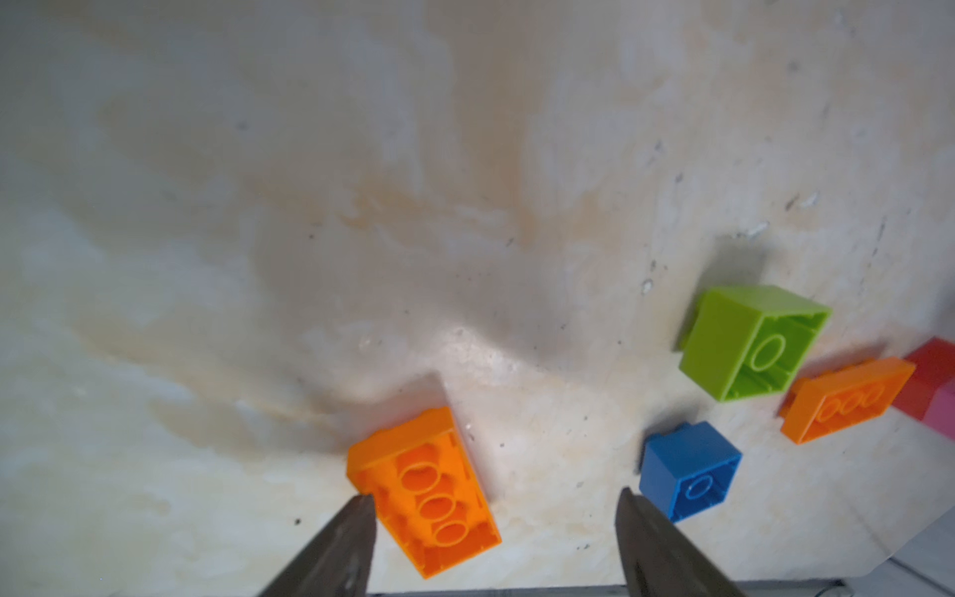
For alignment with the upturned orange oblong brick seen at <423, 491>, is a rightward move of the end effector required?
No
